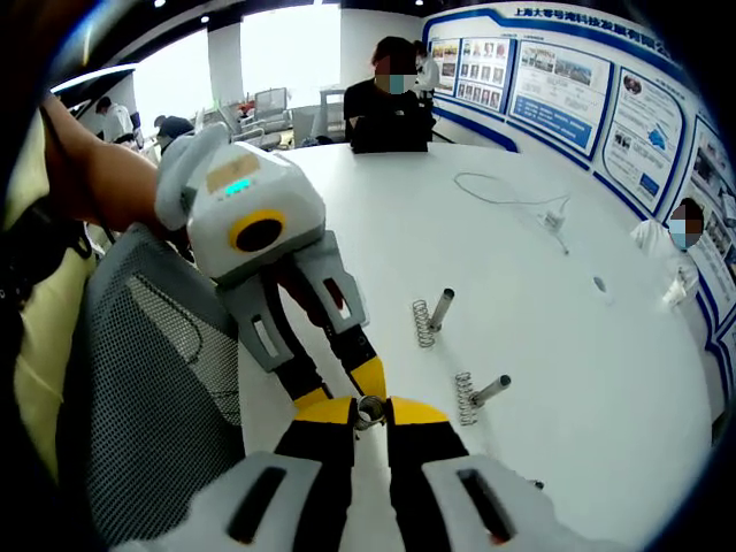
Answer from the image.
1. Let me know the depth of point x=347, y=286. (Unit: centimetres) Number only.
14.9
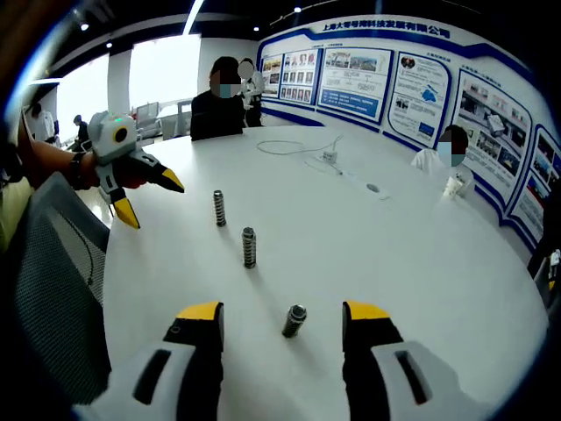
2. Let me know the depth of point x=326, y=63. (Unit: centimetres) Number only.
206.8
